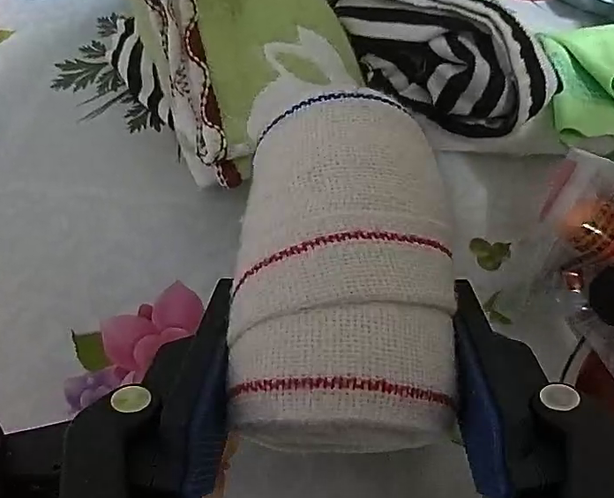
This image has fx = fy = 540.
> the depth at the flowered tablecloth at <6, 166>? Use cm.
Somewhere near 15.8 cm.
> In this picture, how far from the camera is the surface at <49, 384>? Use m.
It's about 0.126 m away.
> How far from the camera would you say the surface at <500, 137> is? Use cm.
About 16.2 cm from the camera.
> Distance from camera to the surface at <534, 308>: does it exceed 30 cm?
No.
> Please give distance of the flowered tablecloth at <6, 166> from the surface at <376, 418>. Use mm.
Roughly 142 mm in a straight line.
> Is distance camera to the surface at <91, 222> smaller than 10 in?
Yes.
